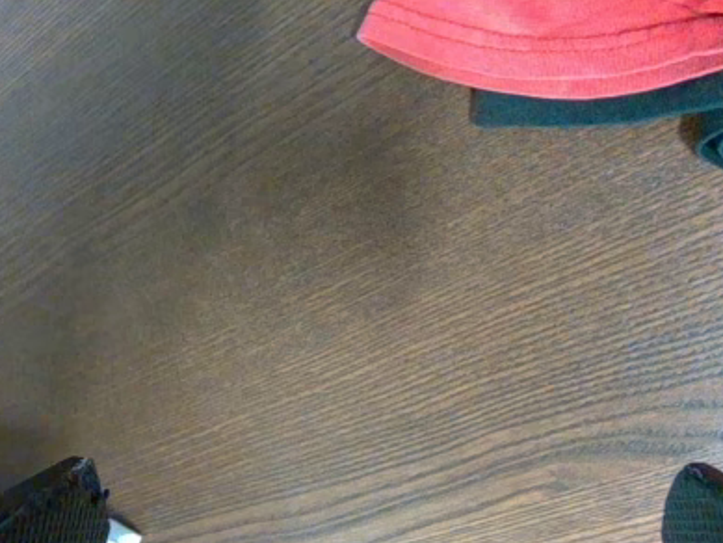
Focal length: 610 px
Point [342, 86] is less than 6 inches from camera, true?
no
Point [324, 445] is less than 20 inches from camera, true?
yes
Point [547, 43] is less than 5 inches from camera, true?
no
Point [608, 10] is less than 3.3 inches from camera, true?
no
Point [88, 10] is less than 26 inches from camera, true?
yes
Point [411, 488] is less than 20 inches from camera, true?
yes
